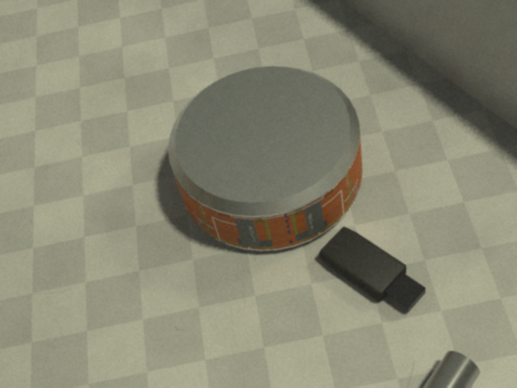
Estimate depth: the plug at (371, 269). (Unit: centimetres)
About 33.5 centimetres.

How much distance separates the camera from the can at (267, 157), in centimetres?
34.3 centimetres or so.

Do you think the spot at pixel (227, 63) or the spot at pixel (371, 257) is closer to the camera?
It's the spot at pixel (371, 257).

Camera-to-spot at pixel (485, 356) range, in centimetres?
About 31.5 centimetres from the camera.

